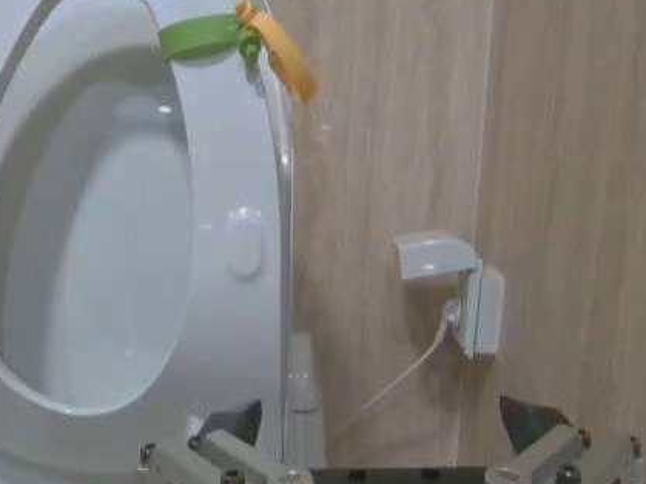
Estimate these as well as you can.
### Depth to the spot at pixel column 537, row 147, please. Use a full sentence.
Along the camera's viewing axis, the spot at pixel column 537, row 147 is 62.6 cm out.

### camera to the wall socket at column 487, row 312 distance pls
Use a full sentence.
The camera sees the wall socket at column 487, row 312 at a depth of 70.9 cm.

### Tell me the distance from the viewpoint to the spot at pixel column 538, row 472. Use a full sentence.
The spot at pixel column 538, row 472 lies at roughly 12.9 cm from the camera.

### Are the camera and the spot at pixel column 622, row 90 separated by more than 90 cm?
No.

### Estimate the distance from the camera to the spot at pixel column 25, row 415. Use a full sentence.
The spot at pixel column 25, row 415 has a depth from the camera of 47.8 cm.

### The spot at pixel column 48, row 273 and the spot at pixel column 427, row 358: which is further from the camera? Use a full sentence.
In terms of distance to the camera, between the spot at pixel column 48, row 273 and the spot at pixel column 427, row 358 the larger belongs to the spot at pixel column 427, row 358.

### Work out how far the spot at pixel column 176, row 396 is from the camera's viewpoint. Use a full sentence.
Along the camera's viewing axis, the spot at pixel column 176, row 396 is 46.0 cm out.

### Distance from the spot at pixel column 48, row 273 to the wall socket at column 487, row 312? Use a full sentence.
The wall socket at column 487, row 312 and the spot at pixel column 48, row 273 are 55.4 cm apart.

